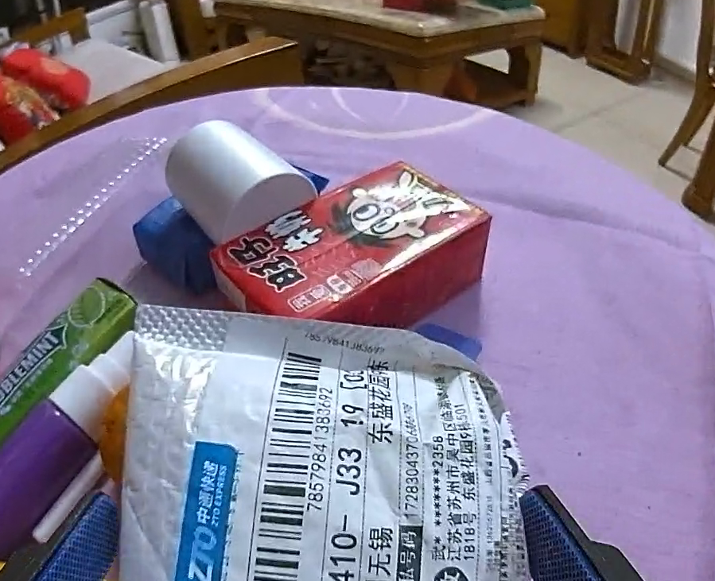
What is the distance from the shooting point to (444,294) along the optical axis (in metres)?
0.187

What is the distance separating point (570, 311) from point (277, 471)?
14.1cm

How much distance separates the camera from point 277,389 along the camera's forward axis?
0.117m

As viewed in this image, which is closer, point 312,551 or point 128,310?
point 312,551

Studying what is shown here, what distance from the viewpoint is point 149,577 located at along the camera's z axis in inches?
3.23

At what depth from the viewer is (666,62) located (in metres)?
2.539

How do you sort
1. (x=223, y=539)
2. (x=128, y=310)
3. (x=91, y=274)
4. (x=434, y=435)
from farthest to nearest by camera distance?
1. (x=91, y=274)
2. (x=128, y=310)
3. (x=434, y=435)
4. (x=223, y=539)

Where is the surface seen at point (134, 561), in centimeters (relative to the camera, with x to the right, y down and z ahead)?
(-4.6, 5.6, 8.4)

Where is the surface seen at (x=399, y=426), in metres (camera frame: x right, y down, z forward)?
(0.010, 0.032, 0.114)

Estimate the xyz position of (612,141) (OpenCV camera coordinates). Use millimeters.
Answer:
(1100, -675, 1873)

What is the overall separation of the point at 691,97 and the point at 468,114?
3153mm

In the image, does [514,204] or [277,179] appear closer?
[277,179]

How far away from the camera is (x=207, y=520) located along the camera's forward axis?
92 mm

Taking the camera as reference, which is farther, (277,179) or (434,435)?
(277,179)

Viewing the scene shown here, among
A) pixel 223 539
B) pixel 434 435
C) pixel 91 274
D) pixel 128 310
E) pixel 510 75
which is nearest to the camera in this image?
pixel 223 539

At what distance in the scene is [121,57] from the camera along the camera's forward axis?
1.813 m

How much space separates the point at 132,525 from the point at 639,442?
0.523 ft

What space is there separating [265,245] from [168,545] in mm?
108

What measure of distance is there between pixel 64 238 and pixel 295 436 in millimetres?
210

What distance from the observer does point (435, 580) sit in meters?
0.090

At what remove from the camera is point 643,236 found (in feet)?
0.732

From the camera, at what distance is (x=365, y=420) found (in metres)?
0.114

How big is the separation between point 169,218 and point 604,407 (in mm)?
187
